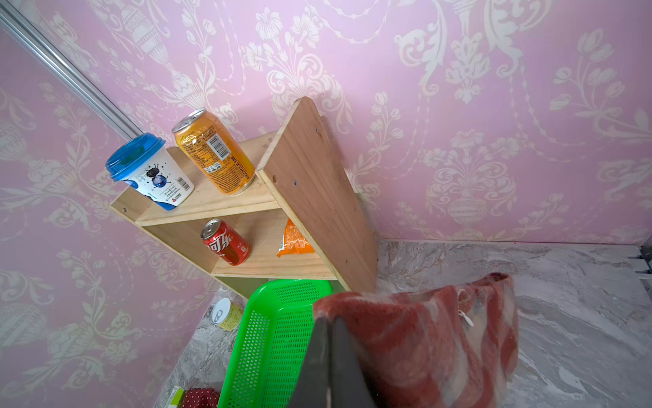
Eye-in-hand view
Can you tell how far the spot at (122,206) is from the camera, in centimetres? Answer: About 46 cm
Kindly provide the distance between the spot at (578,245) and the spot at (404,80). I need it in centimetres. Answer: About 52 cm
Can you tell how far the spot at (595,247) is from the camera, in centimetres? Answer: About 49 cm
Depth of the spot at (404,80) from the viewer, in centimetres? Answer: About 39 cm
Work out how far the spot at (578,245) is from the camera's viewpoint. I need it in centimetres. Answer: About 50 cm
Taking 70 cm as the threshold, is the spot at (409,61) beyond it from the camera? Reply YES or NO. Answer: NO
